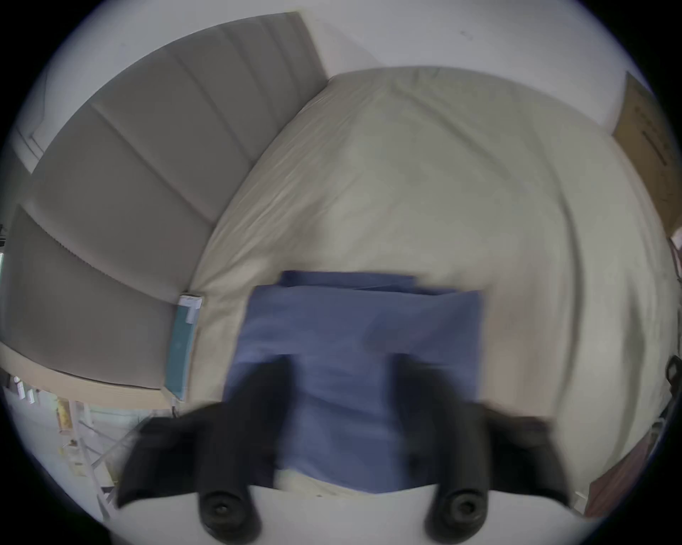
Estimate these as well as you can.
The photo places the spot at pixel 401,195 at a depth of 25 centimetres.
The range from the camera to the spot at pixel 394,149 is 29 centimetres.
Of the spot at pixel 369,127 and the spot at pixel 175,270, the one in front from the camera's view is the spot at pixel 175,270.
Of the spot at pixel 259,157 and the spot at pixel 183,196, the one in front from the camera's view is the spot at pixel 183,196.
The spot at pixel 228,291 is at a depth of 26 centimetres.
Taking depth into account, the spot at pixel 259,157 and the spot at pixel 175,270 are 31 centimetres apart.
